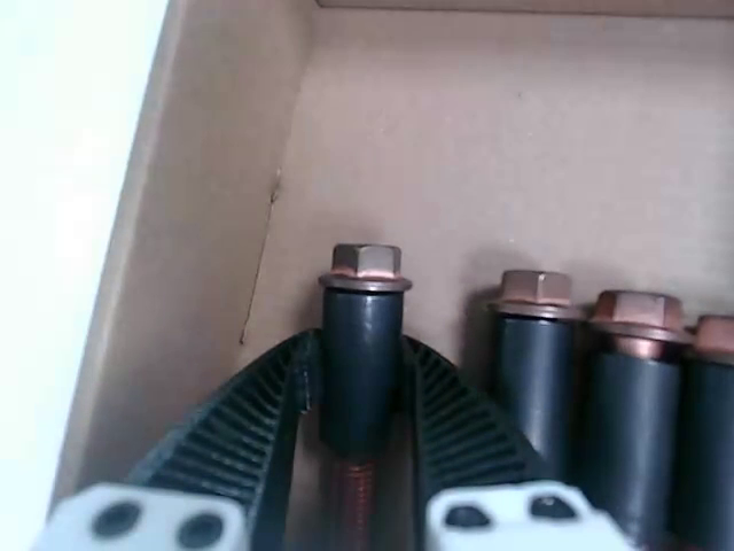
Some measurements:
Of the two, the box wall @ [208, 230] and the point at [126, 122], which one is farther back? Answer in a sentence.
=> The point at [126, 122] is deeper.
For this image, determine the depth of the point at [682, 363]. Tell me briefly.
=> 4.6in, roughly.
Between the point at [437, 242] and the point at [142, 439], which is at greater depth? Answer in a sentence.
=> The point at [437, 242] is more distant.
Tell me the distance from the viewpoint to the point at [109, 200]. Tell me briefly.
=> About 6.1in.
